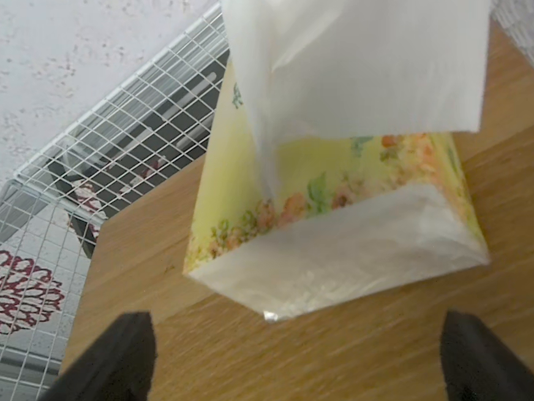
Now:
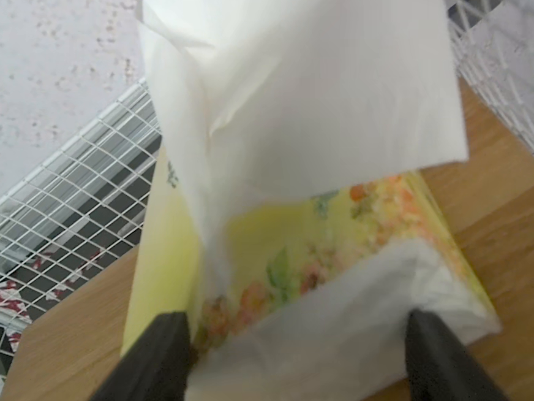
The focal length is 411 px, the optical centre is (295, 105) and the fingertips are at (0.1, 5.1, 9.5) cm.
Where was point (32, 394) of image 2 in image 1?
[115, 271]
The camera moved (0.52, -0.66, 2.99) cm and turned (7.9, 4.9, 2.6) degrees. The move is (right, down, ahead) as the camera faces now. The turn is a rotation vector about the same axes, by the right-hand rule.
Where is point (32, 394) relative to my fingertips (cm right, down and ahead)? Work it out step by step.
Match in image 1: (115, 271)
Lens distortion: small, but non-square pixels can throw off triangulation
Depth by eye ≈ 22.2 cm
Right of the camera ≈ -14.2 cm
Down from the camera ≈ 14.6 cm
Offset = (right, down, depth) - fingertips = (-14.2, 14.6, 22.2) - (0.1, 5.1, 9.5) = (-14.3, 9.5, 12.7) cm
Between the fingers? no
